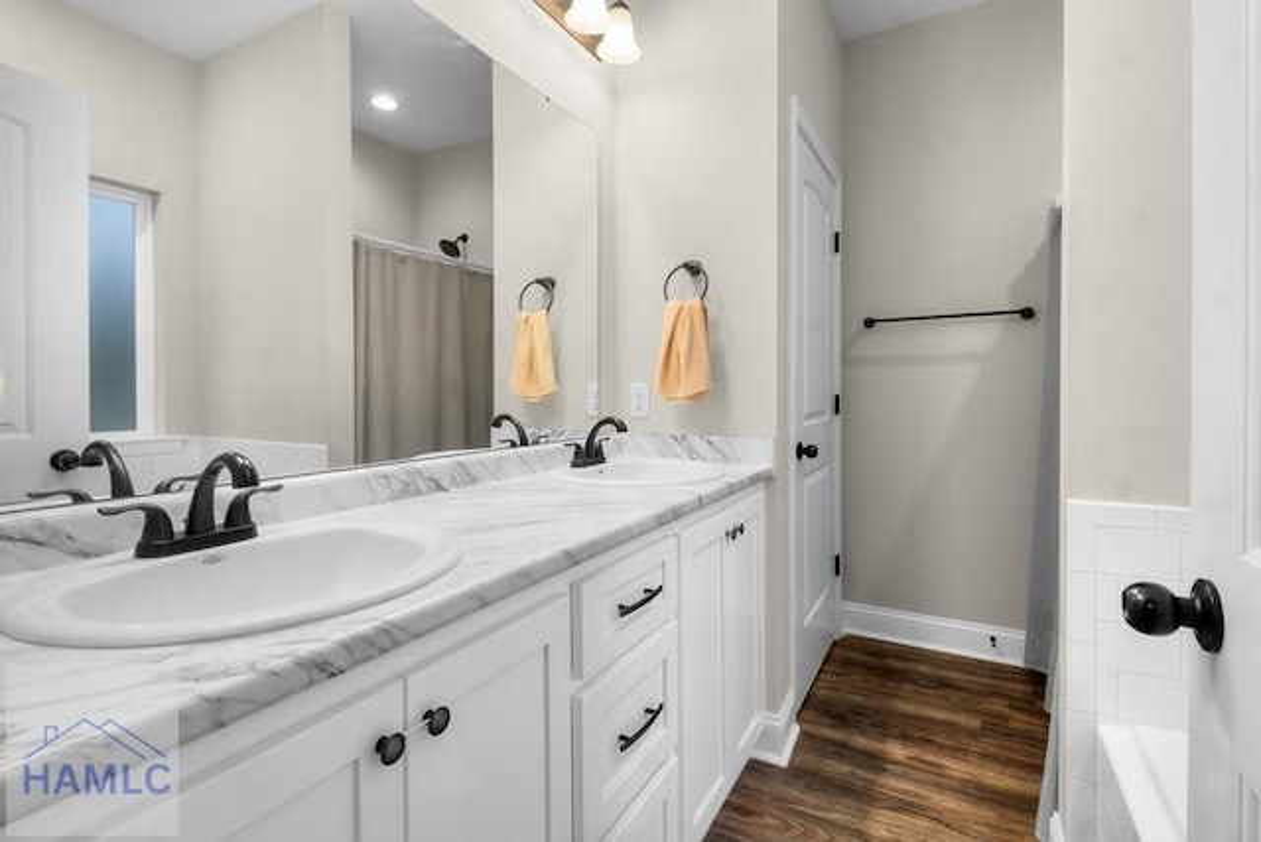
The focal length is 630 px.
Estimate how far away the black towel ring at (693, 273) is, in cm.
209.6
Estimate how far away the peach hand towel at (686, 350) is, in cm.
203.9
